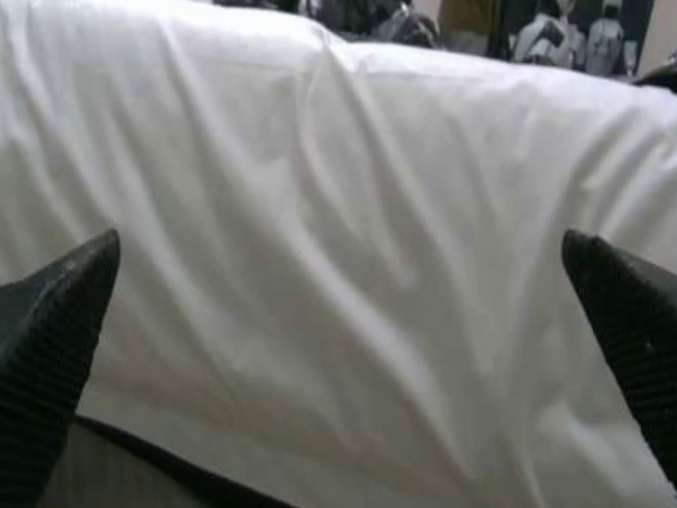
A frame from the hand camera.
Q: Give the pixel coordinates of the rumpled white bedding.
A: column 358, row 249
